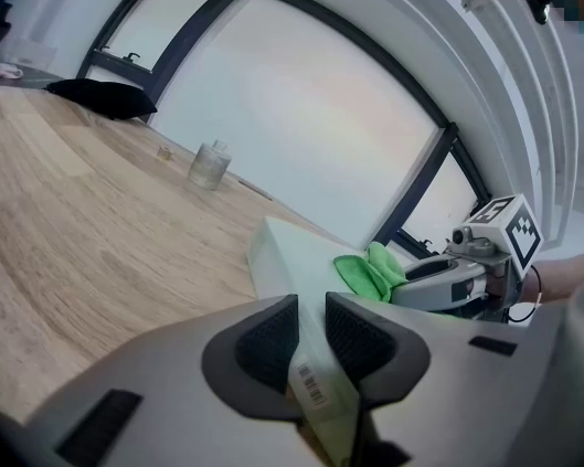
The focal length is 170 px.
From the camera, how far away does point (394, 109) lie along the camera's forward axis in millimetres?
705

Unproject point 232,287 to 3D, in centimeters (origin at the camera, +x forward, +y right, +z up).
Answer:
(15.7, -5.8, -5.3)

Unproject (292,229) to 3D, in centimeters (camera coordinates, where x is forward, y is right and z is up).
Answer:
(21.0, 0.0, 0.5)

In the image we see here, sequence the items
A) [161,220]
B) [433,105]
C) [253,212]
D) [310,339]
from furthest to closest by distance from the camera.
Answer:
[433,105] > [253,212] > [161,220] > [310,339]

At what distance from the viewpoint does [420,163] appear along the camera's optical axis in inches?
32.80

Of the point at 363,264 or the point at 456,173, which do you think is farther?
the point at 456,173

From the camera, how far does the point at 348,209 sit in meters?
0.953

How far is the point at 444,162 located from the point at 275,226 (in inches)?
51.12

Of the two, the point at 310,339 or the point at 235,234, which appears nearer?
the point at 310,339

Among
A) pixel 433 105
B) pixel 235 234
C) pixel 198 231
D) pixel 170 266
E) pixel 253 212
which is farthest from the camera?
pixel 433 105

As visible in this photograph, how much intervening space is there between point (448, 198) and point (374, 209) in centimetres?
65.2

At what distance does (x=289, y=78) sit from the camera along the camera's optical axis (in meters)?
0.649

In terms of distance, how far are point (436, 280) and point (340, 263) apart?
10.2 centimetres

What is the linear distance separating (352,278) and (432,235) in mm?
1336

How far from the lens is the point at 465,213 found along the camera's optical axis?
0.989 meters

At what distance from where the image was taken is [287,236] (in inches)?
7.27

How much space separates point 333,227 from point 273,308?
3.107ft

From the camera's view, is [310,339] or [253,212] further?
[253,212]

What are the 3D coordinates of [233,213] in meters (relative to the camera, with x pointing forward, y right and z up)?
(0.292, -0.105, 0.034)

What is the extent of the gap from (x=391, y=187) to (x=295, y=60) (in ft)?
3.043

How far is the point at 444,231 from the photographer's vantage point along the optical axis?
103.5 centimetres

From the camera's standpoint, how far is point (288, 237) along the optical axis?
7.19 inches

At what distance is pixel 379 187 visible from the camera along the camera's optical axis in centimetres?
90.2
